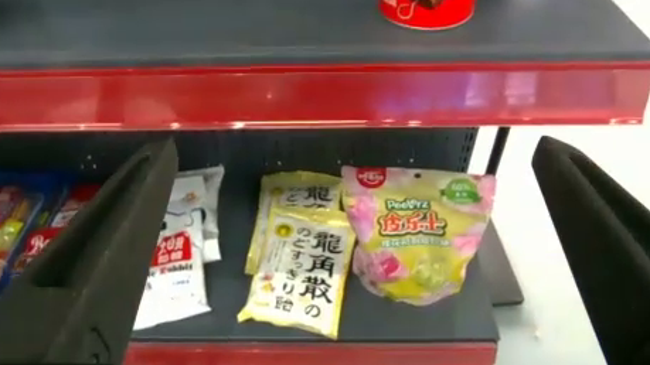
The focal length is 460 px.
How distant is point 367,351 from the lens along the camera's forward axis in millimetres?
613

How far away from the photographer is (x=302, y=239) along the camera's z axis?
681mm

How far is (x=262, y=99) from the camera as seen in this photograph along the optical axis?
0.944ft

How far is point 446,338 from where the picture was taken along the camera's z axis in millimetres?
618

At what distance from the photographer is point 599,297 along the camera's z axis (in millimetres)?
97

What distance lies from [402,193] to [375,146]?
0.773 feet

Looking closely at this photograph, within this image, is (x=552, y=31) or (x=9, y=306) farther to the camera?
(x=552, y=31)

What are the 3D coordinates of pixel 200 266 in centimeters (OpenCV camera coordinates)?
(-17.6, 11.8, 65.2)

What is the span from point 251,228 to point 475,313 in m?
0.34

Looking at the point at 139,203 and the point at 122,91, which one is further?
the point at 122,91

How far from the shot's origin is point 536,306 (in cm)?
124.2

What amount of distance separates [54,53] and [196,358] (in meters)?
0.45

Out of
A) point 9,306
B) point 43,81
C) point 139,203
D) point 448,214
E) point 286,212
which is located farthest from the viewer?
point 286,212

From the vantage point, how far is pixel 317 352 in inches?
24.09

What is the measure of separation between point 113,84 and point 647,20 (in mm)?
2649

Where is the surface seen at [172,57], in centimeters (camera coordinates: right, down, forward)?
(-9.7, -7.9, 28.8)

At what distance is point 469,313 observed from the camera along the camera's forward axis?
643 millimetres

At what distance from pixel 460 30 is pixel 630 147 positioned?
167.4 centimetres

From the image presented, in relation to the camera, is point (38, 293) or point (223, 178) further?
point (223, 178)

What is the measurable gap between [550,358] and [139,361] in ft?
3.21

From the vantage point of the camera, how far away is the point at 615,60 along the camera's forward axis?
0.28m

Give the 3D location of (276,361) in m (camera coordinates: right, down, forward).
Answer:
(-0.065, 0.236, 0.619)

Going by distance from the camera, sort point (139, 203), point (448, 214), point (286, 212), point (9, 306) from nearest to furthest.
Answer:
point (9, 306), point (139, 203), point (448, 214), point (286, 212)
